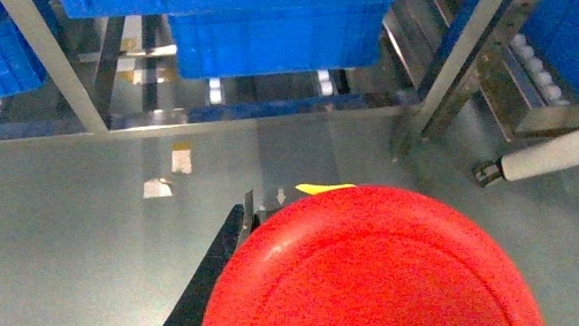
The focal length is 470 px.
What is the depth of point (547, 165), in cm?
90.4
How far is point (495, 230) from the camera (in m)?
1.051
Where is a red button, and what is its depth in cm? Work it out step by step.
Pixel: (376, 295)
Endpoints: (215, 285), (527, 285)
Span in pixels = 527 - 215 = 312 px
True span ≈ 4.3 cm
Distance from the camera = focal length · true span / span in pixels = 470 · 4.3 / 312 = 6.5 cm
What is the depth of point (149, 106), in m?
1.193
